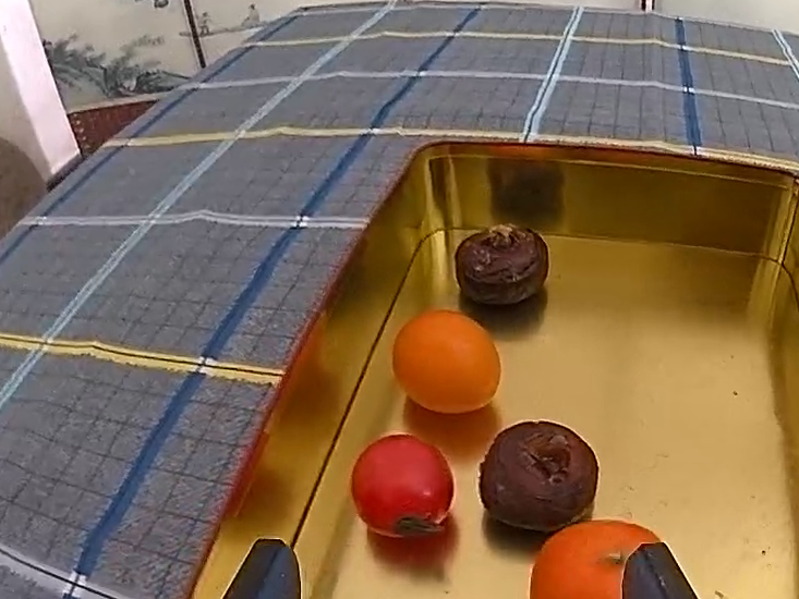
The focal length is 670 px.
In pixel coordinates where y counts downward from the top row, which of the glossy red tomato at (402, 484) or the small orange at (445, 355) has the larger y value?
the glossy red tomato
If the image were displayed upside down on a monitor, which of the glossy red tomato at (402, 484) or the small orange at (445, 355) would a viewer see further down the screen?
the small orange
